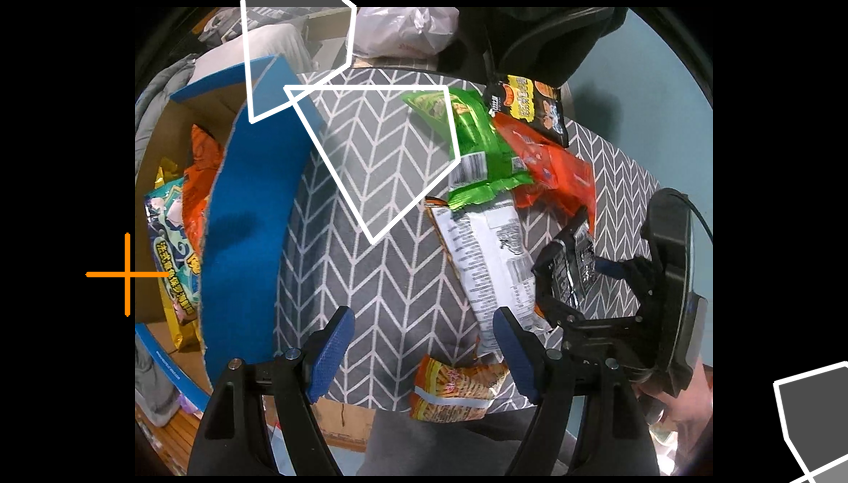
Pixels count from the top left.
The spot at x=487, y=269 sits sixteen centimetres from the camera.
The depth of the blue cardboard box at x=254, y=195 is twelve centimetres.
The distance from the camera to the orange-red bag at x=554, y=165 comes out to seventeen centimetres.
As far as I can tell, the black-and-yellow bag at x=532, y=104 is eighteen centimetres from the camera.
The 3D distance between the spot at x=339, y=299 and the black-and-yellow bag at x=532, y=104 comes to twenty-eight centimetres.
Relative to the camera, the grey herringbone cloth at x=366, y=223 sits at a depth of nineteen centimetres.
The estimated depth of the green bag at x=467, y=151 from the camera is fifteen centimetres.
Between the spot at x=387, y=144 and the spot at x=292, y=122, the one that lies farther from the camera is the spot at x=387, y=144.
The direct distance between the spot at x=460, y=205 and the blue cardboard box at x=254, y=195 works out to fifteen centimetres.
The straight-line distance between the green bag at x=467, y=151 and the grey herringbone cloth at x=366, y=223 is eleven centimetres.
